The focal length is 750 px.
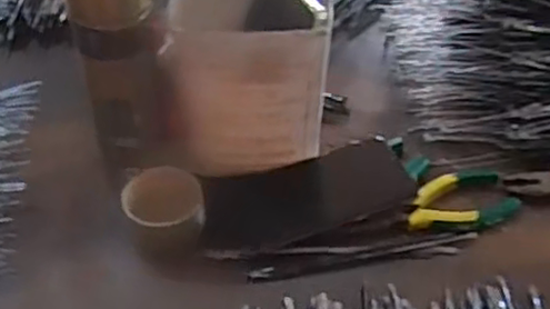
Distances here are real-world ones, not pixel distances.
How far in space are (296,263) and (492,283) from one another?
150mm

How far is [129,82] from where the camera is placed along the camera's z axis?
556mm

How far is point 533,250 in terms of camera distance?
2.054 feet

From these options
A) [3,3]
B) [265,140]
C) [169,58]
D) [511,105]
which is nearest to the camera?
[169,58]

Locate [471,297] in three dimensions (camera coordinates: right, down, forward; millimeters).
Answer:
(144, 105, 564)

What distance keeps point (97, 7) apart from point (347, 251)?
10.67 inches

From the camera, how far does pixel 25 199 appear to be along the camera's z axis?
640 millimetres

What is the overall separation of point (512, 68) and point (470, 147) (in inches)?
3.02

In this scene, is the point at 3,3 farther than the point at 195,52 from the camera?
Yes

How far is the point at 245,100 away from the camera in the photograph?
23.28 inches

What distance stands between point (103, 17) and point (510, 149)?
0.37 metres

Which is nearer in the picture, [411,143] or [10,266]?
[10,266]

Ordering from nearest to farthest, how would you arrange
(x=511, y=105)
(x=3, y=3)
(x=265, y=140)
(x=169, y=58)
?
(x=169, y=58), (x=265, y=140), (x=511, y=105), (x=3, y=3)

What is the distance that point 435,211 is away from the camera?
2.057ft

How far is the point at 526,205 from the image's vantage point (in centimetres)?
64.9

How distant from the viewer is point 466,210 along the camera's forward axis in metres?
0.63

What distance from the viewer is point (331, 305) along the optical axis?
549mm

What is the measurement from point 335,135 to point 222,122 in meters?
0.14

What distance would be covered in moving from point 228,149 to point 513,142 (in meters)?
0.25

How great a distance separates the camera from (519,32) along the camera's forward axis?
0.68 meters

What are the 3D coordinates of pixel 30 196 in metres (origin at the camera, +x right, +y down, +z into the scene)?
(-0.214, 0.037, 0.643)

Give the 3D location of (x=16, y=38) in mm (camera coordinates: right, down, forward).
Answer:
(-283, -127, 800)

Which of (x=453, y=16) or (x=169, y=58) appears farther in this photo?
(x=453, y=16)
